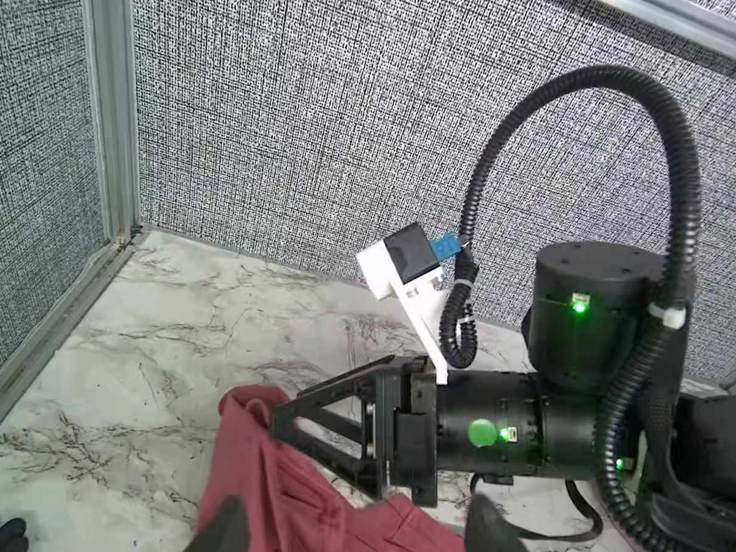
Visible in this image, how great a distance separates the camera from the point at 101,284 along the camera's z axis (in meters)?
0.544

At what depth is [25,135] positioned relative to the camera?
431 mm

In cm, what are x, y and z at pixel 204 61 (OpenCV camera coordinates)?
(-21.9, -26.8, 54.6)

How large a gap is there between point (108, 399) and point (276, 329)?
216mm

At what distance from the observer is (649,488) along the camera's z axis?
0.195 m

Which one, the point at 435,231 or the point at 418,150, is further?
the point at 435,231

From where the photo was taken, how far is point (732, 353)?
2.736ft

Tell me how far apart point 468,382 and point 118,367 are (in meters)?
0.410

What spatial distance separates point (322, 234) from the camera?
0.700 m

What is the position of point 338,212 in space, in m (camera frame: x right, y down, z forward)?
(-0.050, -0.096, 0.676)

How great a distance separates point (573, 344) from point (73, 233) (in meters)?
0.631

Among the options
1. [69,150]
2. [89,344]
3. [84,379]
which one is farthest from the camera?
[69,150]

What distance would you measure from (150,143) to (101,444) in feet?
1.342

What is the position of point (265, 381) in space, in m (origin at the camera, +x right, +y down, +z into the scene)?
(-0.128, 0.125, 0.508)

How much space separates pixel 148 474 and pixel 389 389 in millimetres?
310

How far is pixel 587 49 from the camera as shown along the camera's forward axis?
1.766ft

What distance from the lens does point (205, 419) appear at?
0.449 meters

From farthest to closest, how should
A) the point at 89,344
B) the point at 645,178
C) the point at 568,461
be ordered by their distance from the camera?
the point at 645,178, the point at 89,344, the point at 568,461

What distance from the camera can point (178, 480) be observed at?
395 millimetres

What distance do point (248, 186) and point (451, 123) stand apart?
32.4 centimetres

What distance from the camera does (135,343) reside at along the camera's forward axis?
1.605ft

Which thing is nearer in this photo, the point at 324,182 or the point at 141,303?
the point at 141,303

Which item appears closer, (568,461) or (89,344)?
(568,461)
